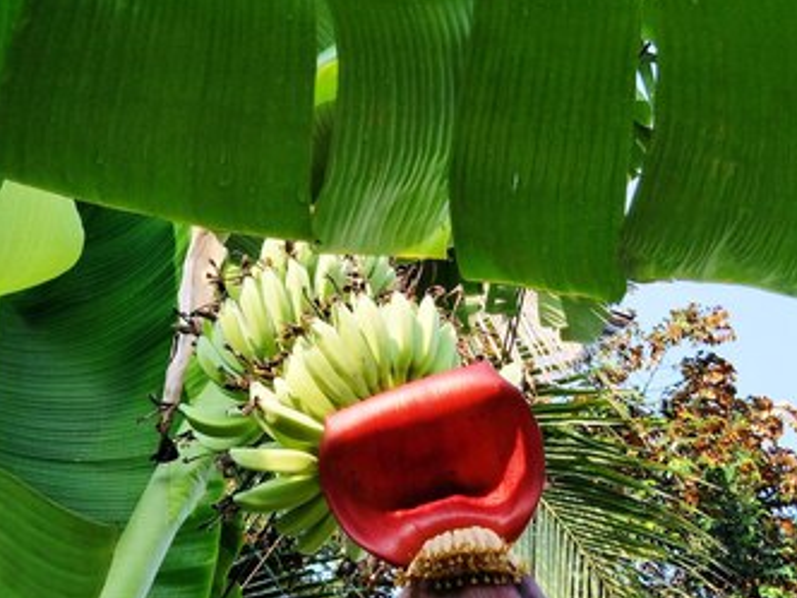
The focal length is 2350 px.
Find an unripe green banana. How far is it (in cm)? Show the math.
Position in the image: (373, 344)
Endpoints: (363, 294), (382, 390)
Apparent size = √((382 − 363)² + (390 − 294)²) = 98 px
Actual size ≈ 8.7 cm
Distance from the camera = focal length × actual size ÷ apparent size = 2350 × 8.7 ÷ 98 = 208.6 cm
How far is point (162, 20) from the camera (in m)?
1.700
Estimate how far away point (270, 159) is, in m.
1.717
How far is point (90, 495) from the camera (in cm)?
228.1
